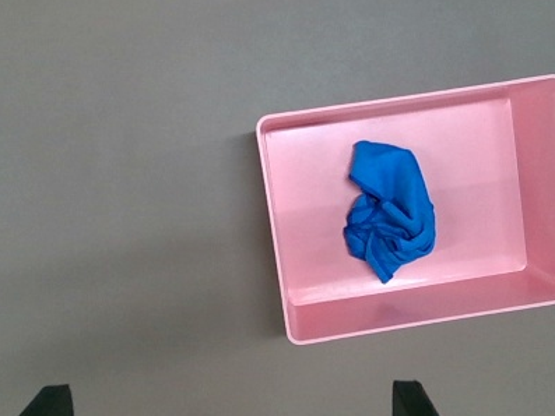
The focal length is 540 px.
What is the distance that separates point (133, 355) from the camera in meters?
0.659

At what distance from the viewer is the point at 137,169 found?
2.073 ft

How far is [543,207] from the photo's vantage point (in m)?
0.618

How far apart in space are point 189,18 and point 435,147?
1.066 feet

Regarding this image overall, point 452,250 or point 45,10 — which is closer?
point 45,10

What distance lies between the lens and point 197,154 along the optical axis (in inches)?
24.92

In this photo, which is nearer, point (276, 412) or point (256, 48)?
point (256, 48)

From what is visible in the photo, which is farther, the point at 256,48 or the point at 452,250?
the point at 452,250

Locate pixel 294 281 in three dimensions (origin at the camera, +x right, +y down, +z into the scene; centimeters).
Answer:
(2.0, 8.9, 65.9)

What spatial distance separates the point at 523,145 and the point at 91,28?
0.518 meters

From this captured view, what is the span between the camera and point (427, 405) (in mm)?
135

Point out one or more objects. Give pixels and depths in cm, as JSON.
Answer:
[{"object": "cloth", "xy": [389, 211], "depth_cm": 60.8}, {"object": "pink bin", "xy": [288, 236], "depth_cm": 65.2}]

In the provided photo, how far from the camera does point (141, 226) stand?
64.0 cm

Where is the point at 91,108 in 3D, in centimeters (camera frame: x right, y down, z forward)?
(-21.6, -11.6, 62.0)

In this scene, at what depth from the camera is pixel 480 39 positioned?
631 millimetres

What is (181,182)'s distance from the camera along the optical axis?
2.087 ft

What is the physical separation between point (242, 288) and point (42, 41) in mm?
370

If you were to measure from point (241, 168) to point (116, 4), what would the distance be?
9.22 inches
